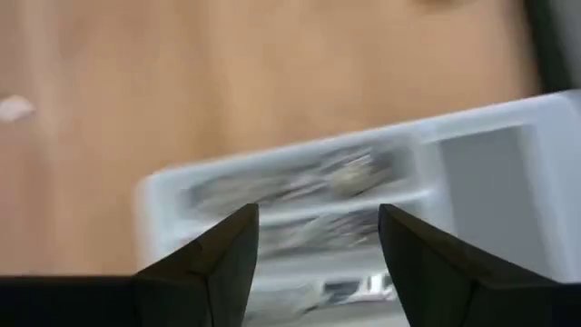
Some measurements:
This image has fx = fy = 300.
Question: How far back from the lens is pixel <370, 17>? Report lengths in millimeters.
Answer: roughly 297 millimeters

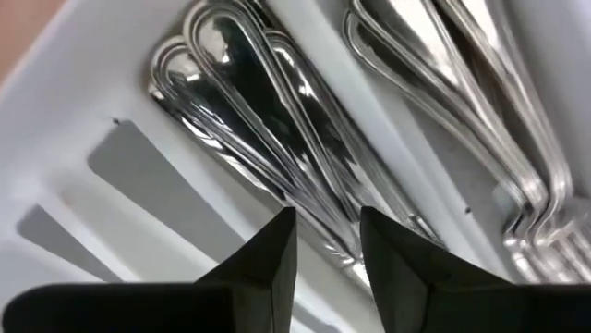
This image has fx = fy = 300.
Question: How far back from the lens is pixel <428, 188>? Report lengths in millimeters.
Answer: roughly 128 millimeters

